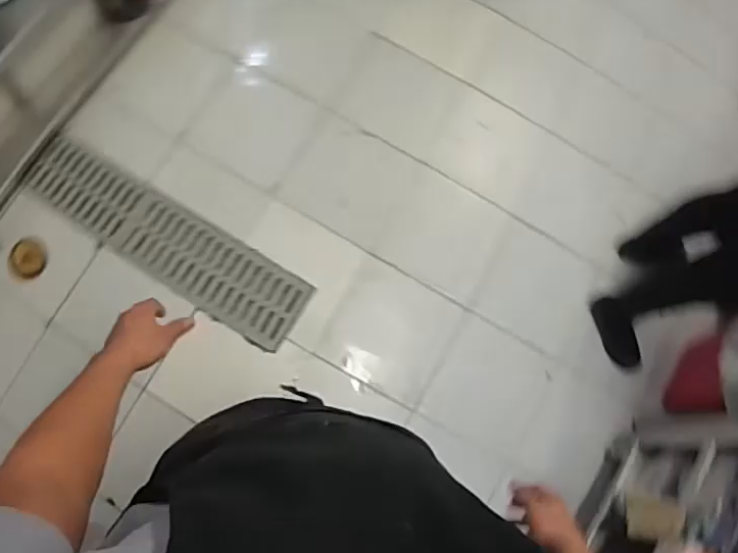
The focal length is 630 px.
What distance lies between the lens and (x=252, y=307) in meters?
1.507

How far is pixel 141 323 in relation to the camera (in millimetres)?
701

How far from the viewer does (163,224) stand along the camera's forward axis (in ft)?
4.994

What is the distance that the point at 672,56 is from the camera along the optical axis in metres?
1.835

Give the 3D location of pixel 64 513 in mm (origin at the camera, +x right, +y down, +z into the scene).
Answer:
(-207, 175, 383)

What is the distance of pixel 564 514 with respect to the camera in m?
0.678

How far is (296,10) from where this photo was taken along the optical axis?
1623mm

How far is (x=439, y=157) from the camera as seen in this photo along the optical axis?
66.02 inches

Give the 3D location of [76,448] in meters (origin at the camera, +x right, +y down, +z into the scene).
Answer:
(-0.221, 0.140, 0.436)

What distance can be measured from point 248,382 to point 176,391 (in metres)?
0.171

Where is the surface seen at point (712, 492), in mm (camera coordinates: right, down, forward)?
(651, 423, 1006)

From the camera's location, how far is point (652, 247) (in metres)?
1.594

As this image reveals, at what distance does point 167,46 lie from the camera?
1.544 m
